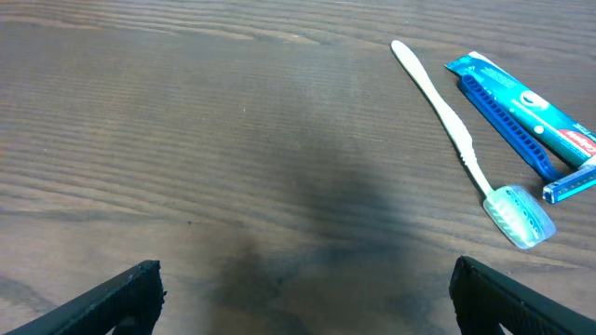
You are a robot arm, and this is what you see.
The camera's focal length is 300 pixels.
how far left-right is the toothbrush located at (518, 215) relative to the hand
I need it in m. right 0.130
how far left-right is the toothpaste tube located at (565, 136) relative to the hand
I need it in m. right 0.179
How far does the arm still need to advance before the fingertips are even with the toothpaste tube (m)? Digits only. 0.120
Need the vertical delta between the gripper's pointing axis and the toothpaste tube in tool coordinates. I need it in m. up 0.003
